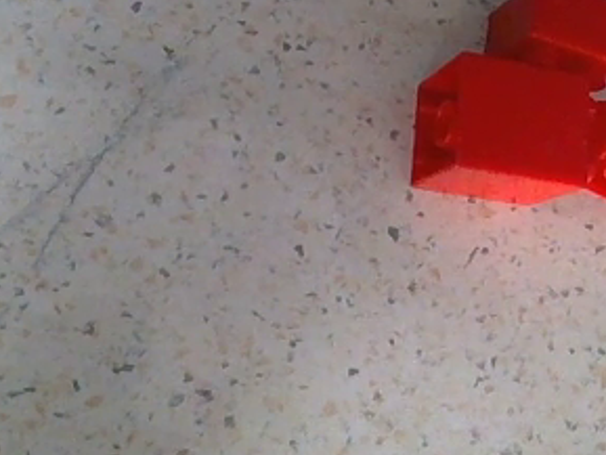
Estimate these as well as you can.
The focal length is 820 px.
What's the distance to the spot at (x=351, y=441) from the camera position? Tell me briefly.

It's roughly 222 mm from the lens.

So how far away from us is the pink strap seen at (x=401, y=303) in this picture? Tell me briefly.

The camera can't see the pink strap from here.

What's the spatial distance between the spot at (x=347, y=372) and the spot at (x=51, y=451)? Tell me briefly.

It comes to 77 mm.

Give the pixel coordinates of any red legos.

(x=550, y=120)

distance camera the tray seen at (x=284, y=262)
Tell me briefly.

I can't spot any tray.

